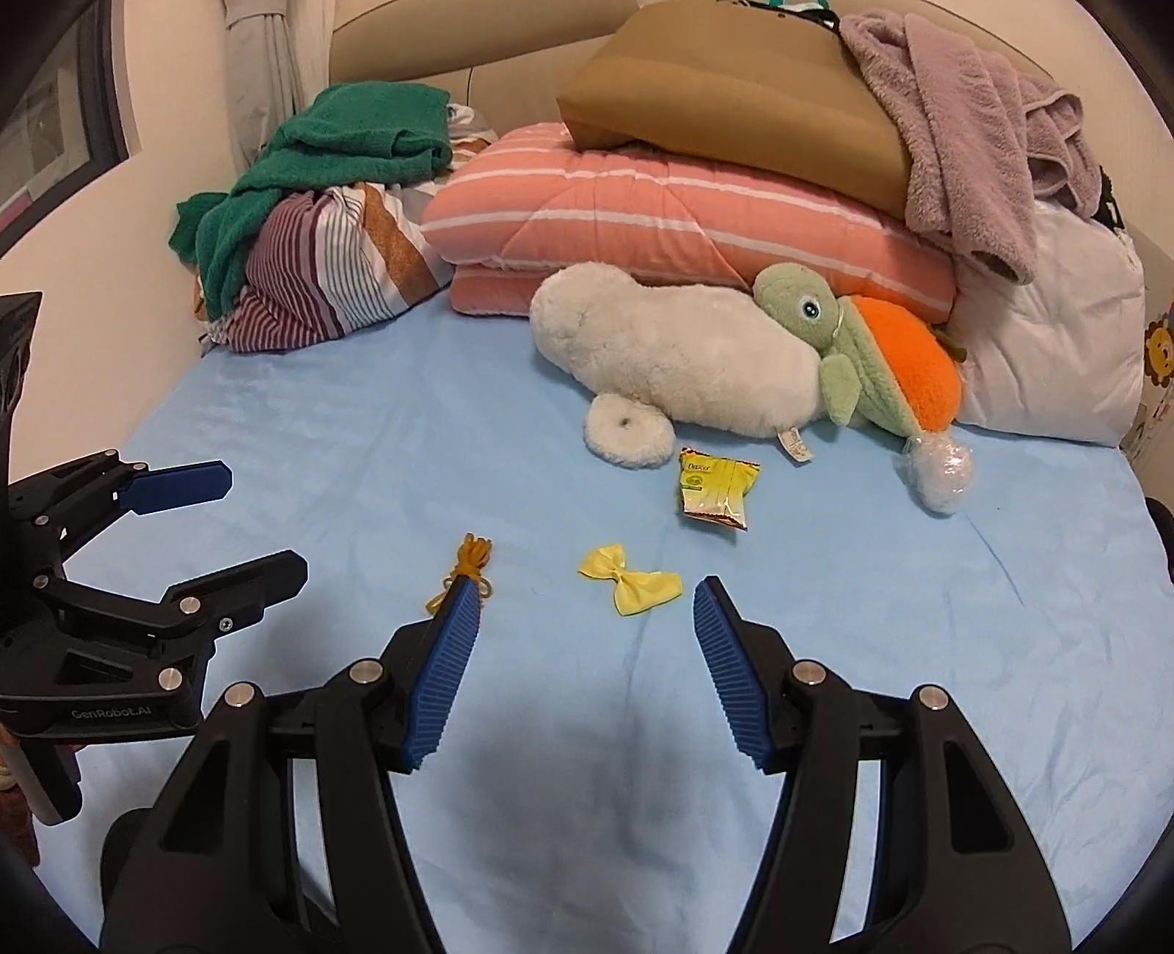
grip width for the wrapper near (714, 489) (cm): 5
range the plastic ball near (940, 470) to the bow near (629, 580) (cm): 28
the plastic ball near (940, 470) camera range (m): 0.29
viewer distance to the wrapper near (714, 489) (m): 0.32
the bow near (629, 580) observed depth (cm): 30
